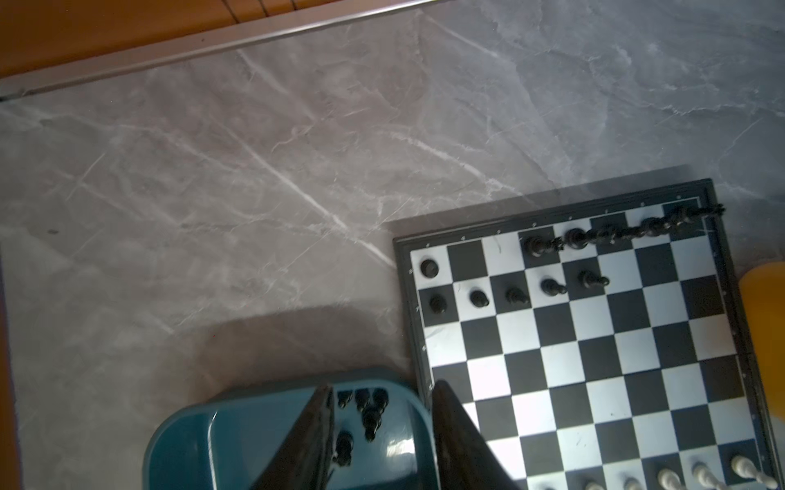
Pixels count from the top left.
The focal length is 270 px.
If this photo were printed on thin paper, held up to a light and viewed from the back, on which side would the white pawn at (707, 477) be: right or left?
Left
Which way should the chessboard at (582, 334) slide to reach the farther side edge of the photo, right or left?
Left
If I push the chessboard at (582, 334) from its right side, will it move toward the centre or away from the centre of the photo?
Toward the centre
